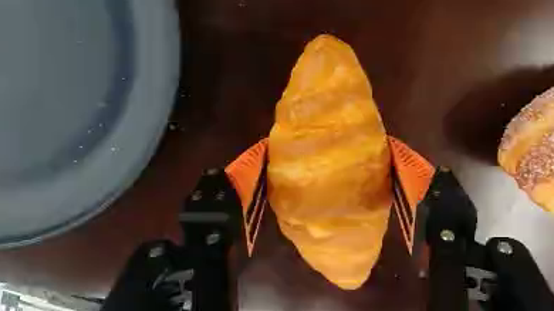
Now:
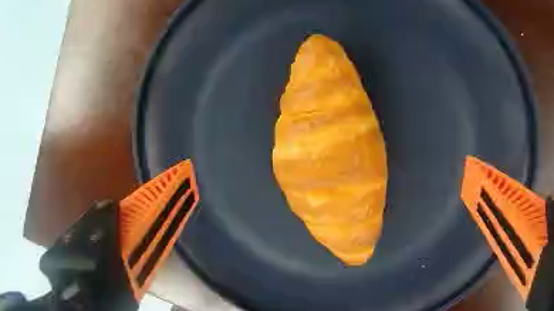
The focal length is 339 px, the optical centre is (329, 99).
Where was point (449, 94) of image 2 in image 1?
out of view
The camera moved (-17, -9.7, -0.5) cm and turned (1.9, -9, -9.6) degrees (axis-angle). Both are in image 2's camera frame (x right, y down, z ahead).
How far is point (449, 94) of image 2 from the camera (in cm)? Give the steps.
Match in image 1: out of view, so can't triangulate
Depth ≈ 21.0 cm
